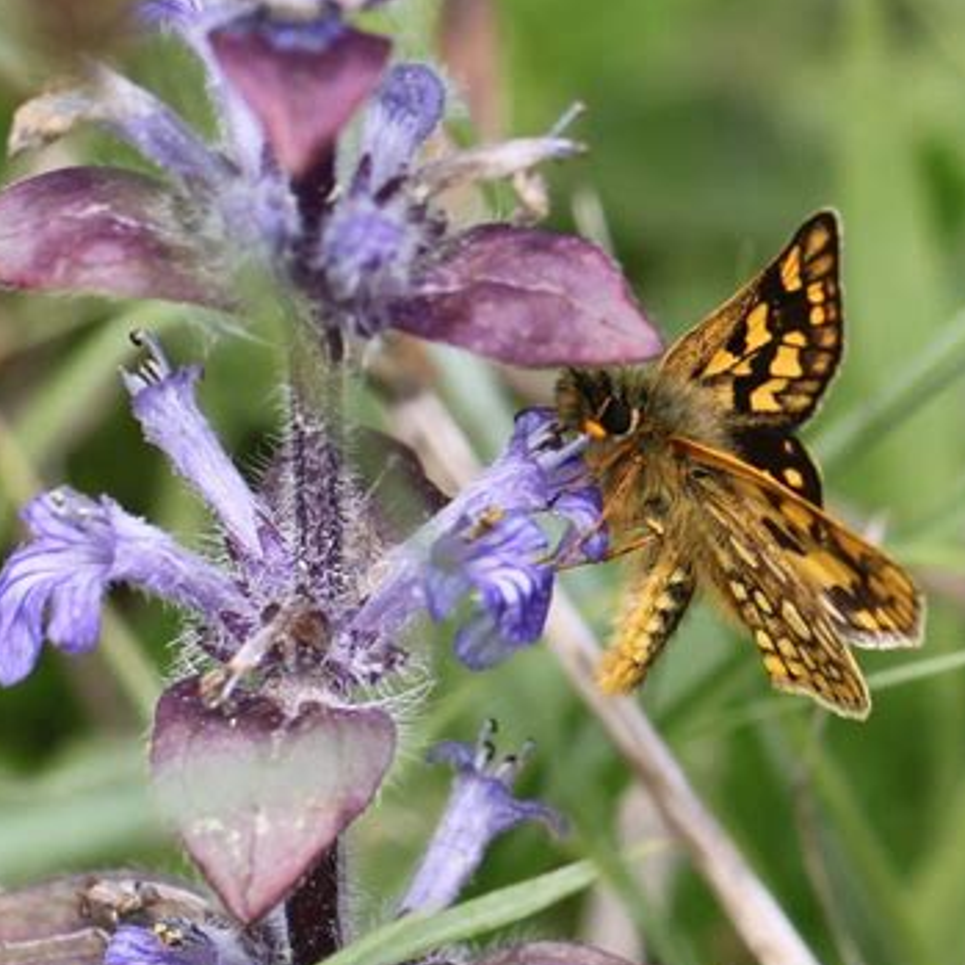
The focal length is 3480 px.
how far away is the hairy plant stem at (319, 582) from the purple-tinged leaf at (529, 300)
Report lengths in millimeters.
20 mm.
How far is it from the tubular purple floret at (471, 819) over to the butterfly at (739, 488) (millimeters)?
24 mm.
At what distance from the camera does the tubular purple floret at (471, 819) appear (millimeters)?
194 mm.
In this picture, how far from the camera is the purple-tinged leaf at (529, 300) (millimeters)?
171 mm.
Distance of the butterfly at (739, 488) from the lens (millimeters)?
196 mm.
